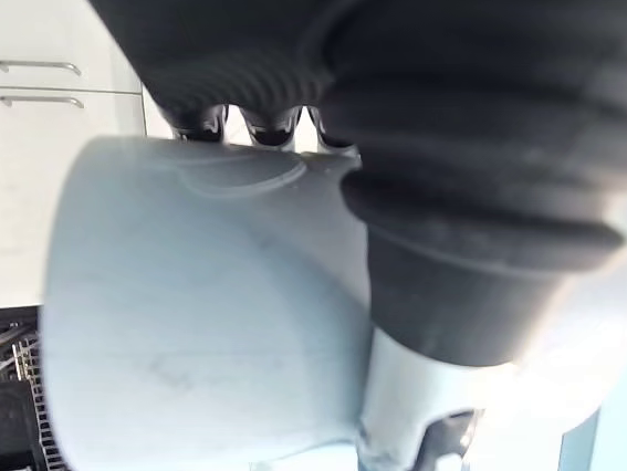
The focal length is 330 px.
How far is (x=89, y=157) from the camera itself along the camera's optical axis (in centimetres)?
9.3

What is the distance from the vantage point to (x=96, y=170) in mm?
90

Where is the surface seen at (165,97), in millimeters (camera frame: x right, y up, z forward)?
(-34, 32, 81)

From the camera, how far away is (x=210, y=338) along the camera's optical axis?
0.261 feet

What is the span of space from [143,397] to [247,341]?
0.027 metres

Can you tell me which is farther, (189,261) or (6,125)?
(6,125)

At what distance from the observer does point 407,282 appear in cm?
5.9

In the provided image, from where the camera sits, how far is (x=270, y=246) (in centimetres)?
8.5

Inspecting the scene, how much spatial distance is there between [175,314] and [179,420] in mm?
26

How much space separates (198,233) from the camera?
8.5 centimetres

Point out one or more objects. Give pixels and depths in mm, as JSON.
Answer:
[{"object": "cup", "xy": [196, 318], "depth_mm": 80}]

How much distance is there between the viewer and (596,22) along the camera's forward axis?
40mm

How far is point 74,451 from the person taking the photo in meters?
0.080

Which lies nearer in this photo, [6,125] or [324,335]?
[324,335]

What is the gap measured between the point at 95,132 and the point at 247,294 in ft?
2.536

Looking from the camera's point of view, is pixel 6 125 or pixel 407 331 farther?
pixel 6 125

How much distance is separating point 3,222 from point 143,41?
858 mm

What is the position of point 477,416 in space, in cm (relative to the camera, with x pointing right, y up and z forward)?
(3.5, -3.9, 6.9)
